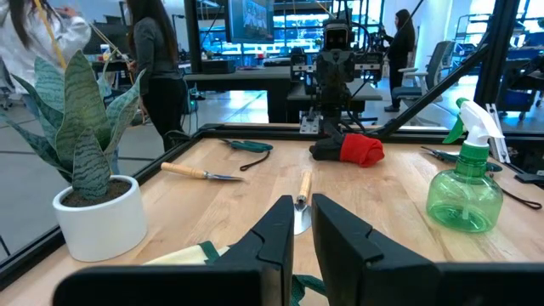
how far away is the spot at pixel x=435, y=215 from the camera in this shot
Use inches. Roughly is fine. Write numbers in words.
fifteen inches

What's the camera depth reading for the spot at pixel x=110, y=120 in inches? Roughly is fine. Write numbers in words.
fourteen inches

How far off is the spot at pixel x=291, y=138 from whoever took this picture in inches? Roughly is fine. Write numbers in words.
thirty inches

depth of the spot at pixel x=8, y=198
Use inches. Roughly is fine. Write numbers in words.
ninety-two inches

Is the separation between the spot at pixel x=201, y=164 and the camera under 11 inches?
no

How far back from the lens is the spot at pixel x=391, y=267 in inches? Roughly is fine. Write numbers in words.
two inches

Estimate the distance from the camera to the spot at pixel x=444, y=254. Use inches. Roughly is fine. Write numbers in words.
thirteen inches

